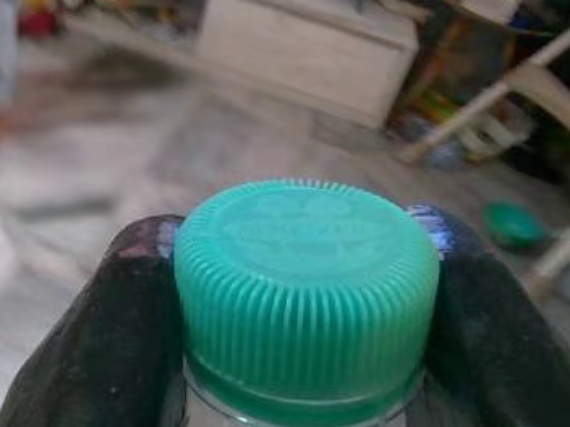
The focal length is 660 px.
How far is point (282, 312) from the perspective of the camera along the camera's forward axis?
0.213 feet

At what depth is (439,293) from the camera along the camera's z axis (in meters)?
0.074

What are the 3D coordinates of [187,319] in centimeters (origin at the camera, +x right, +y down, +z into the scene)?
(-1.1, 1.1, 7.1)

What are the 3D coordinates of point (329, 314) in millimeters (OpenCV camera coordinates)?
(4, 10, 64)

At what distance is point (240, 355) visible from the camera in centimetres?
6.8

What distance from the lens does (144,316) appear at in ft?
0.220

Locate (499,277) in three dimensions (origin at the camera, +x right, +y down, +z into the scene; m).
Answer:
(0.023, 0.007, 0.074)

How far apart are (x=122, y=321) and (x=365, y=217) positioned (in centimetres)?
3.1

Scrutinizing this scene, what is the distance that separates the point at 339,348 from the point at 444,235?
0.023 m

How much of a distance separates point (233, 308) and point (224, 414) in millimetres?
15

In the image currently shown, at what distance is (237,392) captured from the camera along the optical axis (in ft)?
0.230

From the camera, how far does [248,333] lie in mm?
66

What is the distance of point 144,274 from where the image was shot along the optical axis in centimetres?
7.3

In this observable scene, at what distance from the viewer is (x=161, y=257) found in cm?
7.6

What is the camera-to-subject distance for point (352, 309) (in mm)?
65
